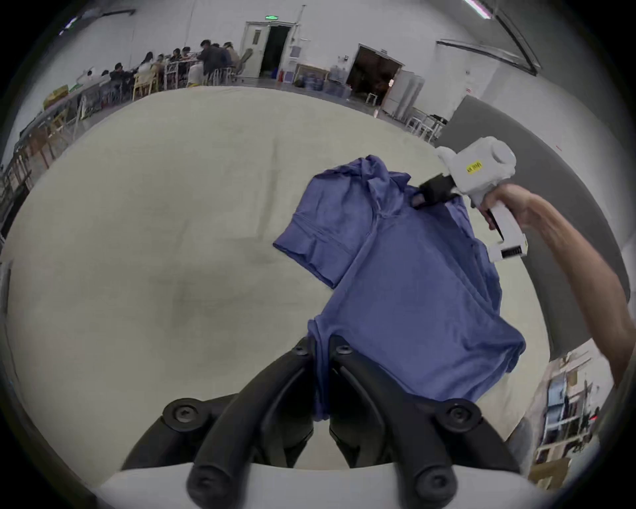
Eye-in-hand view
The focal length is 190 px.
- Is it the case that the surface at (440, 170) lies farther from the camera than the surface at (398, 101)?
1. Yes
2. No
- 2
- Is it the case that the surface at (211, 123) lies farther from the camera than the surface at (395, 105)?
1. Yes
2. No
- 2
- Is it the case that the surface at (442, 118) lies farther from the camera than the surface at (177, 118)?
1. No
2. Yes
- 2
- How far does the camera sit from the surface at (336, 93)?
1. 0.9m
2. 2.0m
3. 4.3m
4. 9.2m
- 3
- Distance from the surface at (442, 118) to the surface at (398, 101)?
1. 1.5m
2. 2.7m
3. 4.7m
4. 8.3m
- 1
